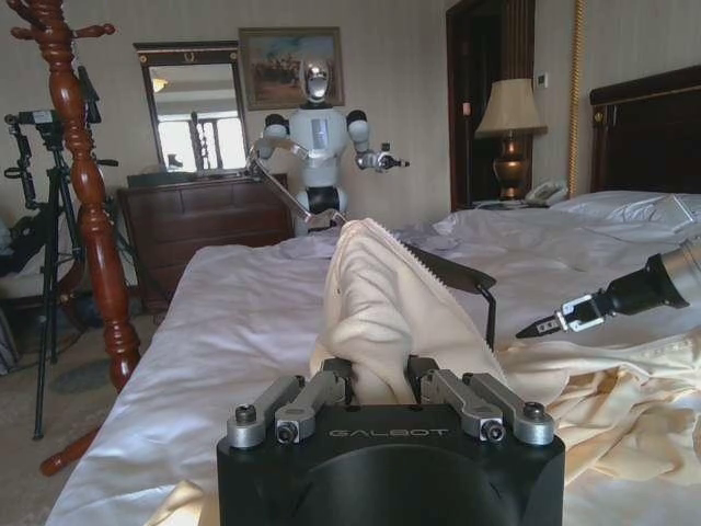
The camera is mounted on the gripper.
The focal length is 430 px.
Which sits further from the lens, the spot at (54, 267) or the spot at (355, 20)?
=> spot at (355, 20)
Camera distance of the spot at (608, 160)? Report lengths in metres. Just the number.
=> 2.2
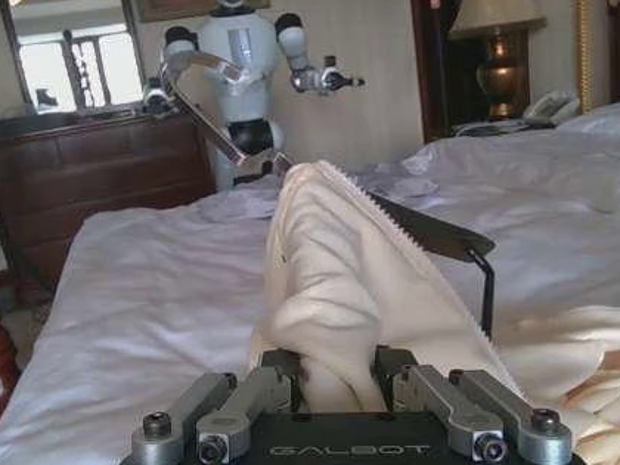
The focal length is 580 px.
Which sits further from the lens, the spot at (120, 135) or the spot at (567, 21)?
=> spot at (120, 135)
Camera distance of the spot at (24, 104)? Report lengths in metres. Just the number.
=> 3.3
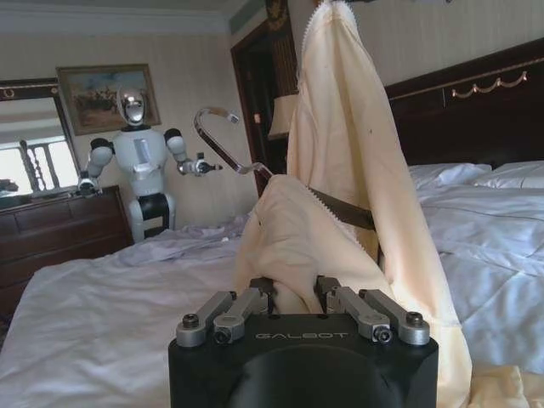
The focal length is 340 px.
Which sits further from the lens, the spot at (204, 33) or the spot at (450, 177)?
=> spot at (204, 33)
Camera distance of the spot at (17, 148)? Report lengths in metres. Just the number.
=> 2.8
